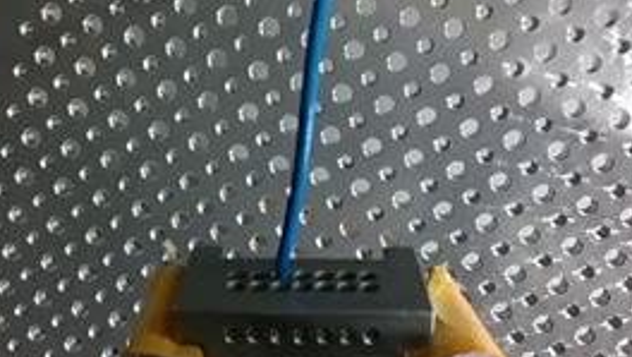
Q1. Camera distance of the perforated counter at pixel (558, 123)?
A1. around 32.6 centimetres

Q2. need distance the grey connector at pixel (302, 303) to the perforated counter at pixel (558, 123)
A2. around 24.0 centimetres

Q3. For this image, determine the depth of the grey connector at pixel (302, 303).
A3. around 11.7 centimetres

